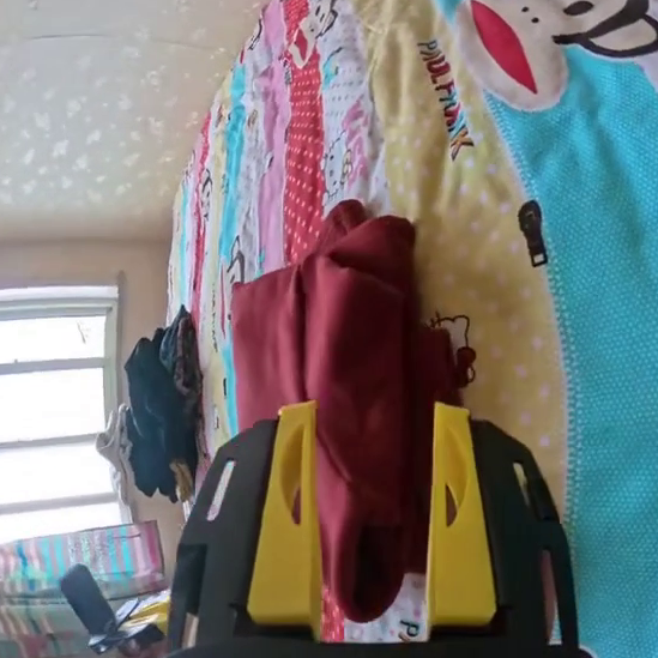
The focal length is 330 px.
### What's the depth of the surface at 523,283 in this frame?
1. 5.6 cm
2. 17.6 cm
3. 31.2 cm
4. 9.9 cm
2.

### What's the depth of the surface at 251,136 in this frame?
1. 27.6 cm
2. 68.9 cm
3. 43.6 cm
2.

### What's the depth of the surface at 228,263 in this frame?
1. 190.4 cm
2. 113.6 cm
3. 67.8 cm
4. 319.0 cm
3.

### What's the depth of the surface at 629,524 in this frame?
1. 9.9 cm
2. 5.0 cm
1.

### What's the depth of the surface at 411,149 in this frame?
1. 57.7 cm
2. 38.3 cm
3. 25.5 cm
4. 16.9 cm
3.

### What's the depth of the surface at 399,423 in this frame?
1. 12.6 cm
2. 19.7 cm
2.

### What's the distance to the surface at 106,376 from the camera position?
1. 174.7 cm
2. 1139.2 cm
3. 609.8 cm
4. 326.4 cm
1.

